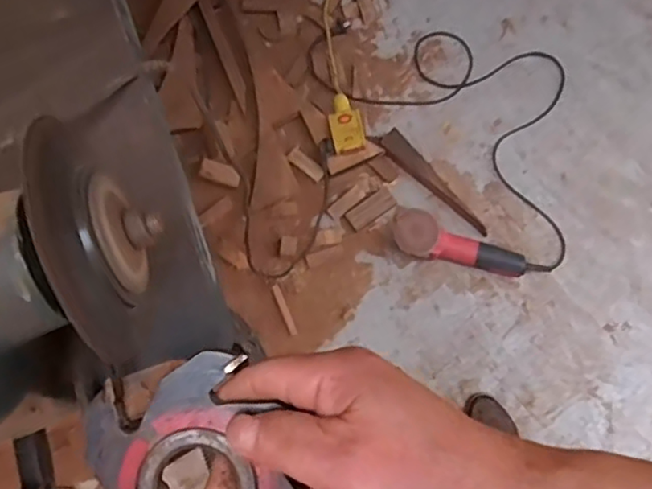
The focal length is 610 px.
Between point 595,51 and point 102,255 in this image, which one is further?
point 595,51

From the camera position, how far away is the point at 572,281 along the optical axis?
125.6 cm

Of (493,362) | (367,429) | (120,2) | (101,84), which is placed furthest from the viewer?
(493,362)

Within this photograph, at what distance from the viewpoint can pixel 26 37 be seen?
475mm

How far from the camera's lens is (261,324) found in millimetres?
1277

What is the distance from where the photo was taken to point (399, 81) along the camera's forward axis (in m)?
1.336

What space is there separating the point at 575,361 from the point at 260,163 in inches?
30.37

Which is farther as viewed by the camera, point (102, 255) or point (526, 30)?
point (526, 30)

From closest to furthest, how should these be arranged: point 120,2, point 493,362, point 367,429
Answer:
1. point 367,429
2. point 120,2
3. point 493,362

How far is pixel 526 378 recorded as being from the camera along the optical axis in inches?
49.20

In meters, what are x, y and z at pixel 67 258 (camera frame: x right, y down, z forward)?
(-0.102, 0.006, 0.245)

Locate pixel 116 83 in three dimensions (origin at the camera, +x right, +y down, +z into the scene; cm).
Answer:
(-15.2, -11.7, 45.0)

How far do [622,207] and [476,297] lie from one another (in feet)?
1.235

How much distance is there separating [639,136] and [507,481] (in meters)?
1.272

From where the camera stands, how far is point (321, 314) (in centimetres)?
126.6

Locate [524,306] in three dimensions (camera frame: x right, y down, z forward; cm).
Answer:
(41.1, 12.9, 124.5)

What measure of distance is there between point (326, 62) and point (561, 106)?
530 millimetres

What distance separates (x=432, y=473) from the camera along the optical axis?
9.26 inches

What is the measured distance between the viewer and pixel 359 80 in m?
1.336

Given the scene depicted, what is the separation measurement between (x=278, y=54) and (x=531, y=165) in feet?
2.001

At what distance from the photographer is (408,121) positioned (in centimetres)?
133.9

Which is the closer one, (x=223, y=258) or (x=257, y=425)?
(x=257, y=425)

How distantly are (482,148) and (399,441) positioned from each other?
115.8 centimetres
